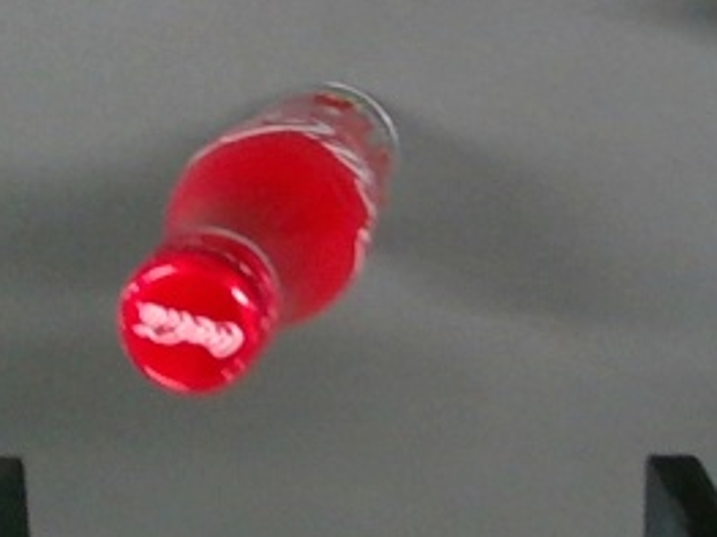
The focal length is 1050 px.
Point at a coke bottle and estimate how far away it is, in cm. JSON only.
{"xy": [273, 208], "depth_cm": 23.3}
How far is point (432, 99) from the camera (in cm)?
37.3
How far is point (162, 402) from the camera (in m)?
0.392
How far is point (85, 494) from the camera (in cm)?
39.8
